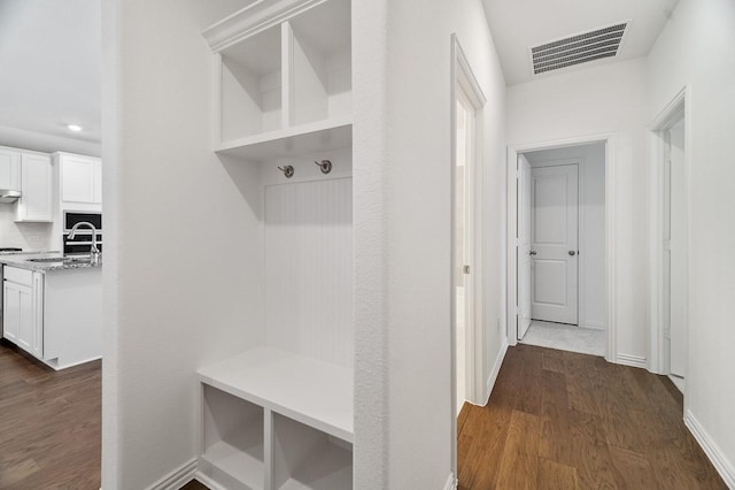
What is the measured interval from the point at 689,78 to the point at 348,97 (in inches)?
84.0

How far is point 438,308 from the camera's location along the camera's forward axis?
1253 mm

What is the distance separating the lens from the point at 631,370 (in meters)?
2.65

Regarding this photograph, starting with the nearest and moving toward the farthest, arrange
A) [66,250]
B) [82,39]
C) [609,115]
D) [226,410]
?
[226,410], [82,39], [609,115], [66,250]

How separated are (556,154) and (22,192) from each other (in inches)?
287

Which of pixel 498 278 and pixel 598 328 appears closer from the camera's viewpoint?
pixel 498 278

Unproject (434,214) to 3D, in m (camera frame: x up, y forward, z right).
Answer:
(0.12, 1.22, 0.27)

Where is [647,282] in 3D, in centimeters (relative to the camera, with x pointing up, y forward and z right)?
(-32, 266, 241)

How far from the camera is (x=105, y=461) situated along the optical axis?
1.31 m

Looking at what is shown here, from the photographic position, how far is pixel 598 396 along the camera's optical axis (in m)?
2.26

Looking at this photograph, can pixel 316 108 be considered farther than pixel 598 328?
No

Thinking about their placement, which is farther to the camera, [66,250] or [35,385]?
[66,250]

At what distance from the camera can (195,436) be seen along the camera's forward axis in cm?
154

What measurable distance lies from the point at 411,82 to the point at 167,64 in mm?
1191

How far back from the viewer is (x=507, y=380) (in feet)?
8.27

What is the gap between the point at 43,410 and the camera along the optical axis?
84.1 inches

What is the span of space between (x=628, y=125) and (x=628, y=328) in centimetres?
180

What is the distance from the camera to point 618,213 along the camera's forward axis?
2.78m

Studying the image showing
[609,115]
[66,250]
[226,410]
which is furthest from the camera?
[66,250]

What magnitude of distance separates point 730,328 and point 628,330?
1509mm

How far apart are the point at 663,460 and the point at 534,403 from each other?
67 centimetres

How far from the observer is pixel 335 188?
5.24 ft

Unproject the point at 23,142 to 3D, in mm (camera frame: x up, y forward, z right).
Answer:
(1468, 4398, -4912)
